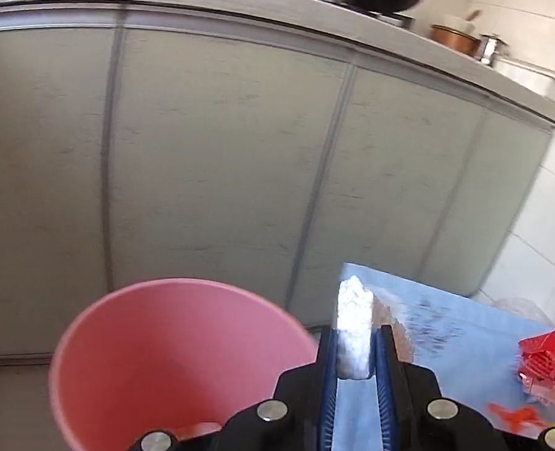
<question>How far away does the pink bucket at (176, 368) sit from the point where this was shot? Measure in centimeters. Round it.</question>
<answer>It's 40 cm away.</answer>
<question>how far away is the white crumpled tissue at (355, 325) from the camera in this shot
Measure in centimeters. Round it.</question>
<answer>Looks like 12 cm.</answer>
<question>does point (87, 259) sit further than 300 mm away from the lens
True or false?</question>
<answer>true</answer>
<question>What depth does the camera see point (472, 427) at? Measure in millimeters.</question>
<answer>The camera is 61 mm from point (472, 427).</answer>
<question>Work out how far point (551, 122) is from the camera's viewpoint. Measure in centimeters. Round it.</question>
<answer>88 cm.</answer>
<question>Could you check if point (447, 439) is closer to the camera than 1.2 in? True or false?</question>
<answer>false</answer>
